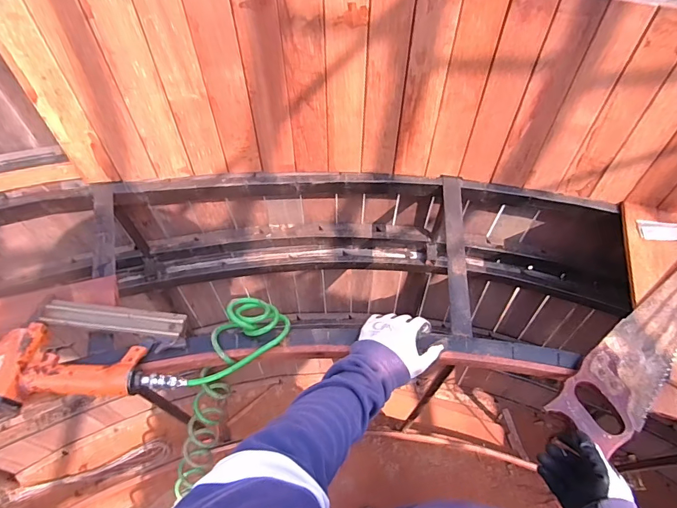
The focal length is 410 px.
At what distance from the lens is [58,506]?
1.23 metres

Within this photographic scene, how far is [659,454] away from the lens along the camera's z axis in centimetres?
112.9

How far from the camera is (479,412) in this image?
4.400ft

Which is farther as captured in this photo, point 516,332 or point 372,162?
point 516,332

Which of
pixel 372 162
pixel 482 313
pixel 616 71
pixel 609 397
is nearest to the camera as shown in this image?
pixel 609 397

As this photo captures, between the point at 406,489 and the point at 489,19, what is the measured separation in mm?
1249

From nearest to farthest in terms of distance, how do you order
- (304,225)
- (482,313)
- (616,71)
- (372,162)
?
1. (616,71)
2. (372,162)
3. (304,225)
4. (482,313)

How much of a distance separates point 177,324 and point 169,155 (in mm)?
329

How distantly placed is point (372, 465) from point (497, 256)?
0.76m

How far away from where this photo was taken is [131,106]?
0.72 meters

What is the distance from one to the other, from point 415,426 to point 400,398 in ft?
0.34

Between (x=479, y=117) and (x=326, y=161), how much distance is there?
0.971ft

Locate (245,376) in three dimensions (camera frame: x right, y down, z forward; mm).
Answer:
(-308, 416, 1394)

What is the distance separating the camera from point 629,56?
2.030 feet

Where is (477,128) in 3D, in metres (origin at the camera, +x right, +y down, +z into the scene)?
(0.257, -0.227, 0.754)

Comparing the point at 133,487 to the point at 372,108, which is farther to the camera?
the point at 133,487

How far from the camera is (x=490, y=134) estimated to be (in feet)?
2.49

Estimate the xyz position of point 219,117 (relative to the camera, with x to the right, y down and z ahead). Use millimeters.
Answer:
(-202, -235, 754)

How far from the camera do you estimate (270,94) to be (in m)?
0.73

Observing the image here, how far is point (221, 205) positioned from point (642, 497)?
152.7cm

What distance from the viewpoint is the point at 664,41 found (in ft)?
1.94

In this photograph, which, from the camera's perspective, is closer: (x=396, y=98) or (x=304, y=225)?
(x=396, y=98)

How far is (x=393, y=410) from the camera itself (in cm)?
136.0
